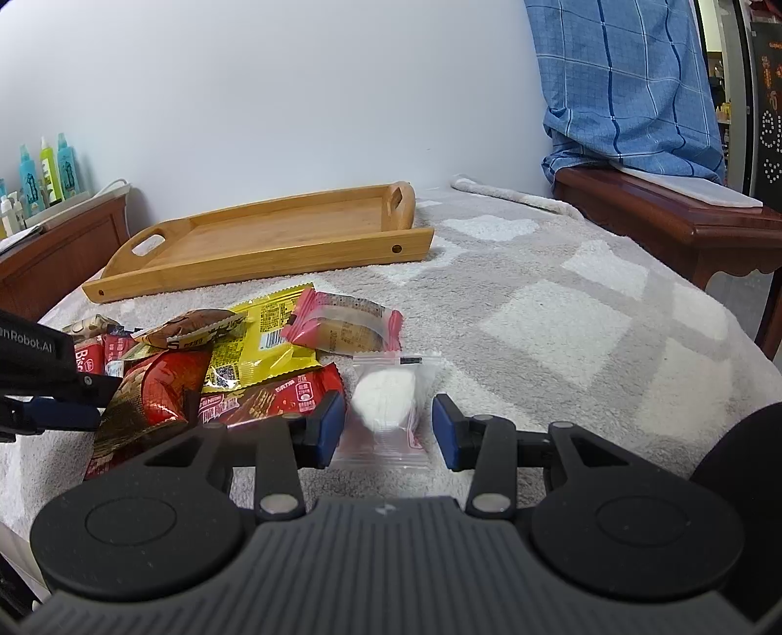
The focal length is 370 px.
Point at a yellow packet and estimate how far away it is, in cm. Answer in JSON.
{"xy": [253, 353], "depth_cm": 19.9}
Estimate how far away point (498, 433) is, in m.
0.085
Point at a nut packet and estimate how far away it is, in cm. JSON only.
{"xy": [343, 325], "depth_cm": 20.2}
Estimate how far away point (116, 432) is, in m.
0.135
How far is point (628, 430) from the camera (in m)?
0.145
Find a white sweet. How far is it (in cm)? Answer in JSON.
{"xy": [384, 395], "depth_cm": 16.5}
